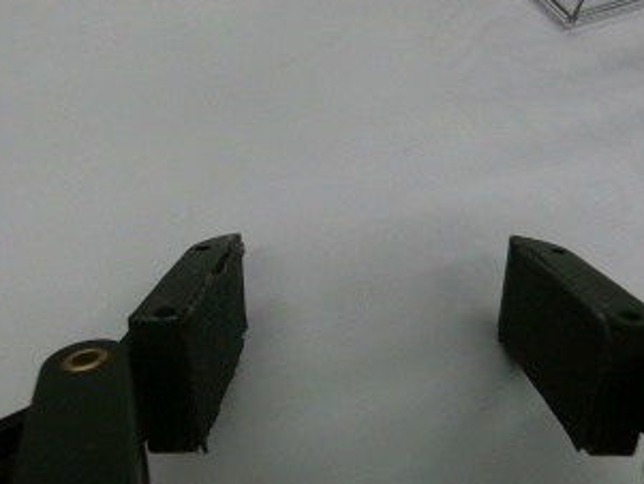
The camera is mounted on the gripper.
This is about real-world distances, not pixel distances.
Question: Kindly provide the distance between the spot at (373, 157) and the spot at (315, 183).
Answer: 21mm

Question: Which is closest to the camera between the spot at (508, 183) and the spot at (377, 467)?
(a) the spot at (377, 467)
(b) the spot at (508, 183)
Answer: (a) the spot at (377, 467)

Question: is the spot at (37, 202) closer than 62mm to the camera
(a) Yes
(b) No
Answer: (b) No

